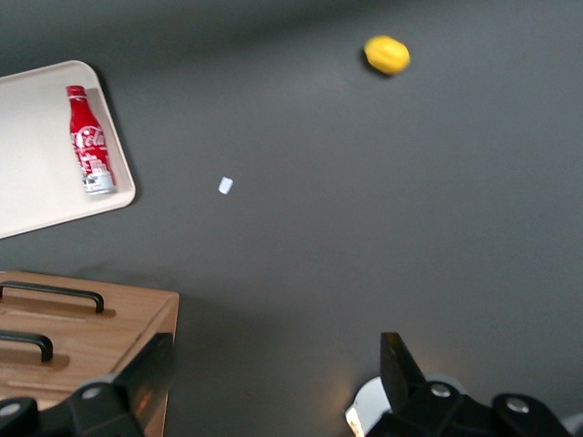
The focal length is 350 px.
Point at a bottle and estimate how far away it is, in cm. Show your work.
Pixel: (87, 138)
Edge pixels: (75, 85), (100, 193)
Apparent size = √((100 - 75)² + (193 - 85)²) = 111 px
Real size ≈ 19.1 cm
Depth = focal length · real size / apparent size = 350 · 19.1 / 111 = 60.2 cm
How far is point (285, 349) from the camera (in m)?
0.72
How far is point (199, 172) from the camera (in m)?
0.65
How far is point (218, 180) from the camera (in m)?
0.65
